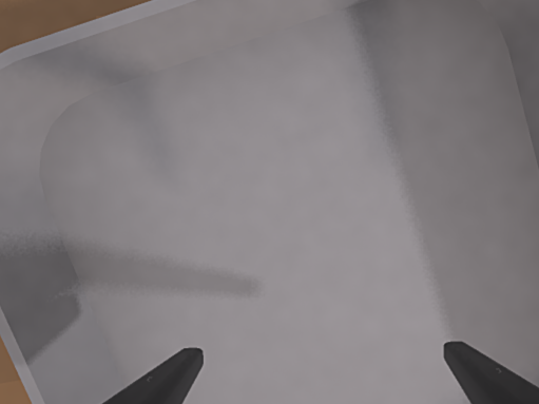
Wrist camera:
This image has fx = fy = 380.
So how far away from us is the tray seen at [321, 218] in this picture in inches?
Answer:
6.3 in
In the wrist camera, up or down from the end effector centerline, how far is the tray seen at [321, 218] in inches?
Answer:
up: 1.6 in
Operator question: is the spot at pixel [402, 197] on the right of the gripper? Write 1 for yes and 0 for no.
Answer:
1
